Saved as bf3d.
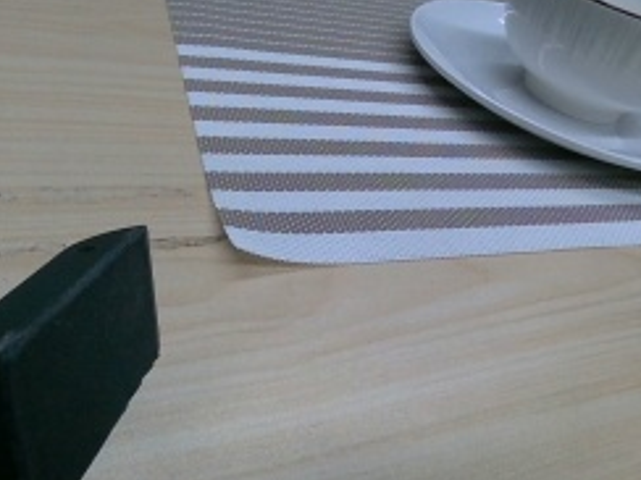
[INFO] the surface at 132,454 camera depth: 12.5 cm
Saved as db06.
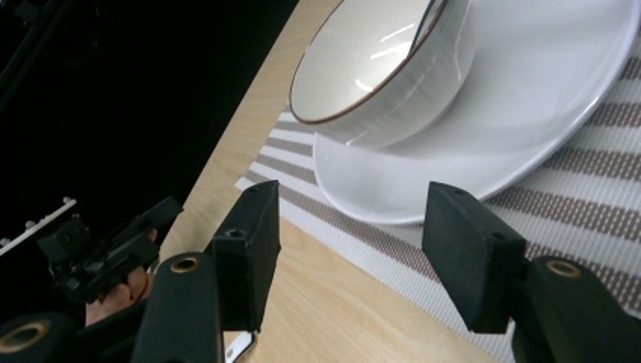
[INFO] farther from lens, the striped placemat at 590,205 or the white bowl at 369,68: The white bowl
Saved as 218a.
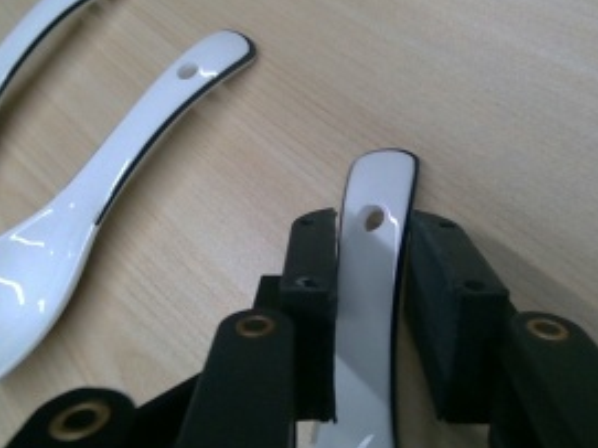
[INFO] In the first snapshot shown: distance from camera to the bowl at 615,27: 23.8 cm
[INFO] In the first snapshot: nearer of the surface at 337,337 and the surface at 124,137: The surface at 337,337
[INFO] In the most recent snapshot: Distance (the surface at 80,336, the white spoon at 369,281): 9.5 cm
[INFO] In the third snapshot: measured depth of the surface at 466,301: 6.9 cm
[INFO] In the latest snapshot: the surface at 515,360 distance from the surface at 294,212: 7.4 cm
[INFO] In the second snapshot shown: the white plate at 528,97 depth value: 16.3 cm
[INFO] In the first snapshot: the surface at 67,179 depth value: 18.5 cm
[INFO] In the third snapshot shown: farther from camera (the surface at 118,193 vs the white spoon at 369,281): The surface at 118,193
